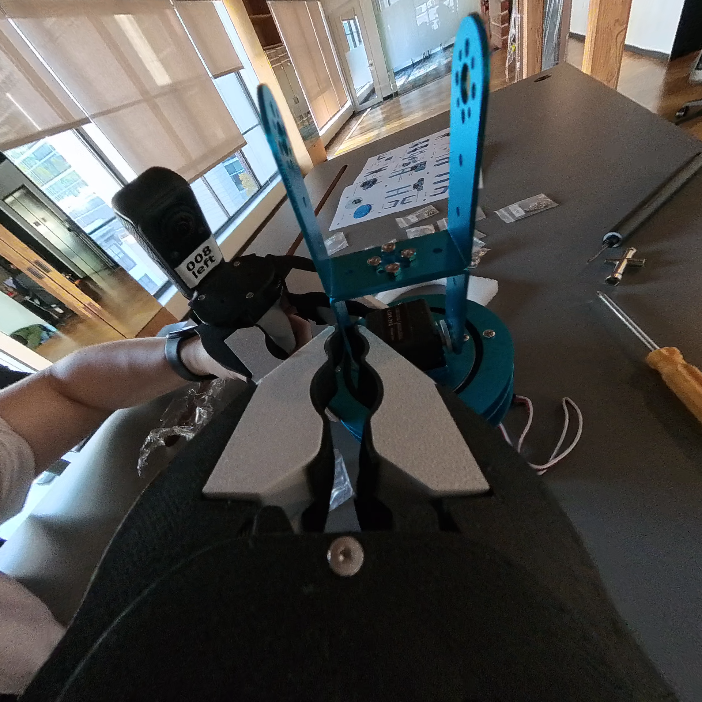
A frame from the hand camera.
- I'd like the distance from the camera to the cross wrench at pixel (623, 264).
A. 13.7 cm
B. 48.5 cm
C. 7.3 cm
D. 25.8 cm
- D
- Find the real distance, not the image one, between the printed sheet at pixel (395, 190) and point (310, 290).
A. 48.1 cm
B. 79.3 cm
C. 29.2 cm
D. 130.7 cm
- A
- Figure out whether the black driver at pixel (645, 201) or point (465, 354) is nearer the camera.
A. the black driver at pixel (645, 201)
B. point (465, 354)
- B
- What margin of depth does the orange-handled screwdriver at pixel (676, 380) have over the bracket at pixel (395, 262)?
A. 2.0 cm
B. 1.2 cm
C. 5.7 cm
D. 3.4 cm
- C
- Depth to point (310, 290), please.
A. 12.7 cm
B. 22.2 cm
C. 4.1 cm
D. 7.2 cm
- B
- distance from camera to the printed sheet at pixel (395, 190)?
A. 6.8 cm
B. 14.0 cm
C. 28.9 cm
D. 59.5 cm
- D
